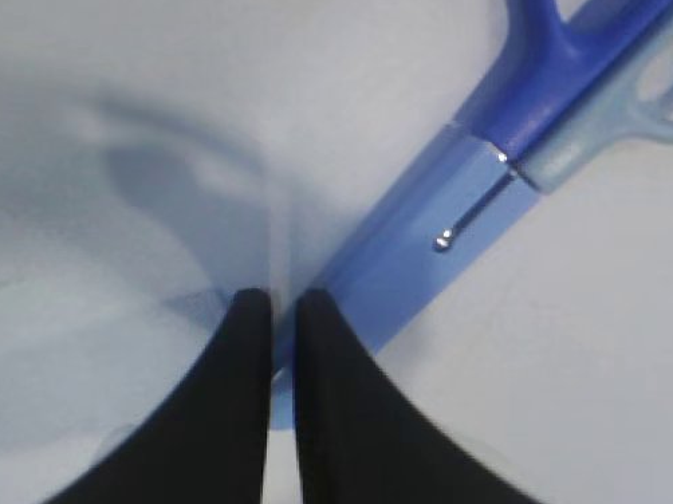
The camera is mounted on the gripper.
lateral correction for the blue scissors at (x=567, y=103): right
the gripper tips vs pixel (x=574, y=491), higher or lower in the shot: higher
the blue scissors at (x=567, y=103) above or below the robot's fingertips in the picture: above
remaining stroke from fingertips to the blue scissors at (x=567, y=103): 1.4 centimetres
